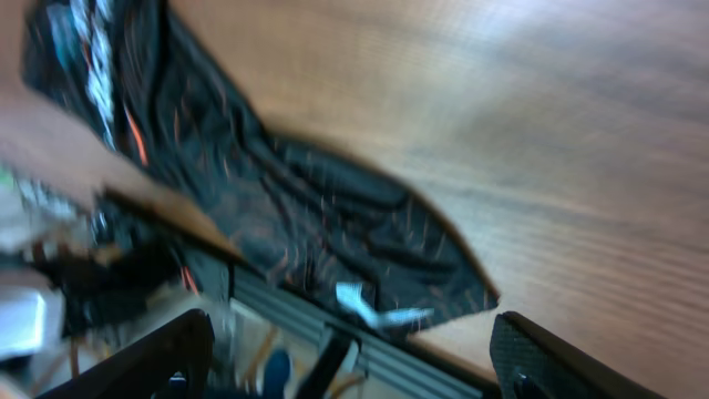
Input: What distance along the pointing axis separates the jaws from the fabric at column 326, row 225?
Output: 23.8 cm
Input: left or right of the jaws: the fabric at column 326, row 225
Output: left
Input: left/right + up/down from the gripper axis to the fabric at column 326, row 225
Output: left: 2.6 cm; down: 10.0 cm
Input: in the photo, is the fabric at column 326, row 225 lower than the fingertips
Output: no
